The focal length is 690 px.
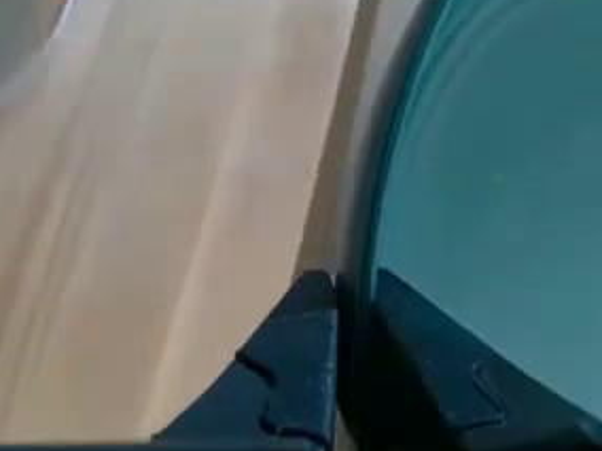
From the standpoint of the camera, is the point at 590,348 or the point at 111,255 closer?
the point at 590,348

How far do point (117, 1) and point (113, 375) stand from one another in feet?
0.539

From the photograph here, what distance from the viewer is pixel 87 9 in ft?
0.970

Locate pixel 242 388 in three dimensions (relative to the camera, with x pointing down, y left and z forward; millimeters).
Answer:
(16, 6, 68)

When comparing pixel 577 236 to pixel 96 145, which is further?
pixel 96 145

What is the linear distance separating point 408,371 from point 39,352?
218mm

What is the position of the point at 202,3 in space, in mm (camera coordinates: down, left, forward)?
(-108, 48, 327)

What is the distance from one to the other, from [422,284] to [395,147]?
3.7cm

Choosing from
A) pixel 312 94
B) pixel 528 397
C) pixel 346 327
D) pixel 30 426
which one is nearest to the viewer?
pixel 528 397

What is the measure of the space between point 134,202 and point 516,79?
0.625ft

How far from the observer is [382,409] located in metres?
0.086

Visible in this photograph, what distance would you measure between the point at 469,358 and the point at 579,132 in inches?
3.69

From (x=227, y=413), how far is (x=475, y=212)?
3.40 inches

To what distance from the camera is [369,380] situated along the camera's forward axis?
0.296 ft

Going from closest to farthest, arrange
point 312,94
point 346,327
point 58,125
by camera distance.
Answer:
1. point 346,327
2. point 58,125
3. point 312,94

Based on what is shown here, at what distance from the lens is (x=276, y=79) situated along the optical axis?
1.119 ft

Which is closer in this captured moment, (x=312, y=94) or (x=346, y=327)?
(x=346, y=327)

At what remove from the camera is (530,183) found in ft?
0.474

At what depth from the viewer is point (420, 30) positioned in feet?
0.349

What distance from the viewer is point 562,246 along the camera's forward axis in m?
0.151

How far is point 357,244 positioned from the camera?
0.098m

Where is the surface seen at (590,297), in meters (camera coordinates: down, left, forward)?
(0.016, -0.064, 0.155)

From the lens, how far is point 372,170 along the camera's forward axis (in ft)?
0.329
